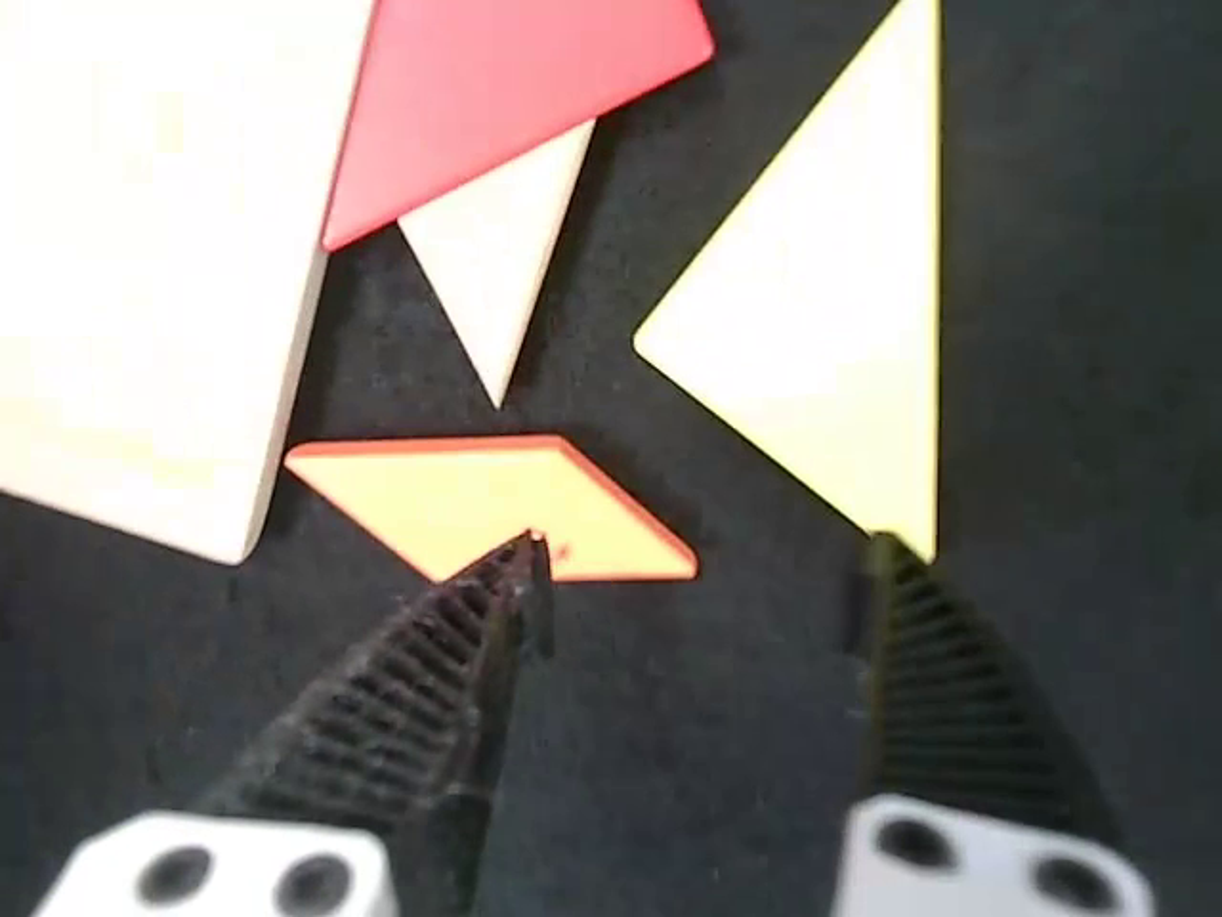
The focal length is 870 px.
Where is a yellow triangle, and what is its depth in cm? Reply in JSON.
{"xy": [831, 354], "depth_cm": 14.6}
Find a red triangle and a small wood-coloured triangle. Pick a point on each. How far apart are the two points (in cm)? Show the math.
Red triangle: at (506, 86), depth ≈ 13.1 cm
Small wood-coloured triangle: at (493, 249), depth ≈ 13.9 cm
Gap in the image plane ≈ 2.3 cm
Depth gap = 13.9 − 13.1 = 0.8 cm
Total distance = √(gap in the image plane² + depth gap²) = √(2.3² + 0.8²) = 2.4 cm
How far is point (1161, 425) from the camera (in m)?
0.151
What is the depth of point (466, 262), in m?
0.140
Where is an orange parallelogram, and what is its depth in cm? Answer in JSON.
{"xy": [487, 507], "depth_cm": 15.5}
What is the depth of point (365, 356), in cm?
14.9
